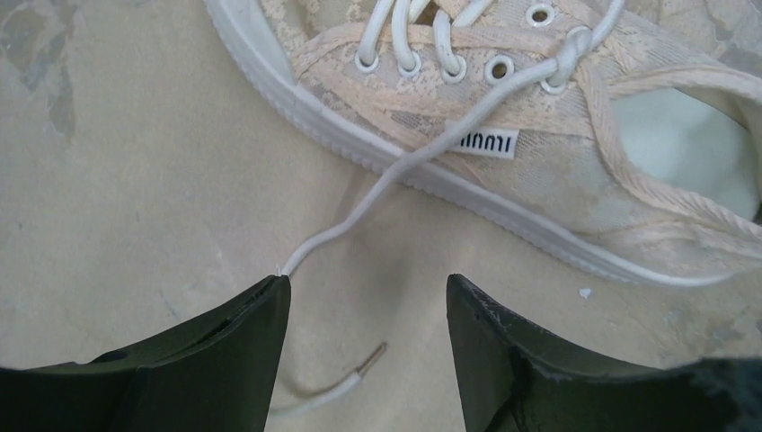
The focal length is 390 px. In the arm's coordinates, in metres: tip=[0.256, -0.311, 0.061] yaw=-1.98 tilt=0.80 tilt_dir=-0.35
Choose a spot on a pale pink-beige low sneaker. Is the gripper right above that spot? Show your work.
Pale pink-beige low sneaker: at (538, 108)
Spot straight below the gripper: (376, 267)
Gap right in the picture ≈ 0.055 m
Gap up in the picture ≈ 0.059 m
Picture right, in the arm's axes = (cos(yaw), sin(yaw)) = (cos(-1.98), sin(-1.98)) = (-0.398, -0.917)
Picture up, in the arm's axes = (-sin(yaw), cos(yaw)) = (0.917, -0.398)
Move = gap right × picture right + gap up × picture up = 0.055 × (-0.398, -0.917) + 0.059 × (0.917, -0.398) = (0.032, -0.074) m
New position = tip + move = (0.256, -0.311) + (0.032, -0.074) = (0.288, -0.385) m
Length of the move = √(0.032² + (-0.074)²) = 0.081 m
Lined up (within 0.02 m)? 0.081 ≥ 0.02, so no
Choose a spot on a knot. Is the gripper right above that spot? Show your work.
Knot: at (578, 42)
Spot straight below the gripper: (376, 267)
Gap right in the picture ≈ 0.065 m
Gap up in the picture ≈ 0.077 m
Picture right, in the arm's axes = (cos(yaw), sin(yaw)) = (cos(-1.98), sin(-1.98)) = (-0.398, -0.917)
Picture up, in the arm's axes = (-sin(yaw), cos(yaw)) = (0.917, -0.398)
Move = gap right × picture right + gap up × picture up = 0.065 × (-0.398, -0.917) + 0.077 × (0.917, -0.398) = (0.045, -0.090) m
New position = tip + move = (0.256, -0.311) + (0.045, -0.090) = (0.301, -0.401) m
Length of the move = √(0.045² + (-0.090)²) = 0.101 m
Lined up (within 0.02 m)? 0.101 ≥ 0.02, so no
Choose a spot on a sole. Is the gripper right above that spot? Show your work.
Sole: at (239, 22)
Spot straight below the gripper: (376, 267)
Gap right in the picture ≈ -0.045 m
Gap up in the picture ≈ 0.096 m
Picture right, in the arm's axes = (cos(yaw), sin(yaw)) = (cos(-1.98), sin(-1.98)) = (-0.398, -0.917)
Picture up, in the arm's axes = (-sin(yaw), cos(yaw)) = (0.917, -0.398)
Move = gap right × picture right + gap up × picture up = -0.045 × (-0.398, -0.917) + 0.096 × (0.917, -0.398) = (0.106, 0.003) m
New position = tip + move = (0.256, -0.311) + (0.106, 0.003) = (0.362, -0.308) m
Length of the move = √(0.106² + 0.003²) = 0.106 m
Lined up (within 0.02 m)? 0.106 ≥ 0.02, so no
